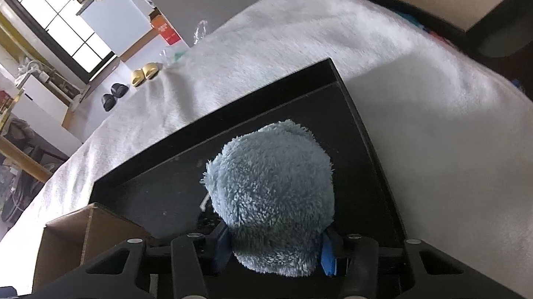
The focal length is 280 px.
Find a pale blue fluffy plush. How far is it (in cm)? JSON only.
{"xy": [268, 184], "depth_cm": 10.9}
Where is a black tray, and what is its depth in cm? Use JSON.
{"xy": [156, 189], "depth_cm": 32.6}
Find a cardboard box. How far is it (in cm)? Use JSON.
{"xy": [88, 242], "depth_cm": 18.6}
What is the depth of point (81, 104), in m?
2.31
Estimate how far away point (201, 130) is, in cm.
31.3
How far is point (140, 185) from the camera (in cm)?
34.7
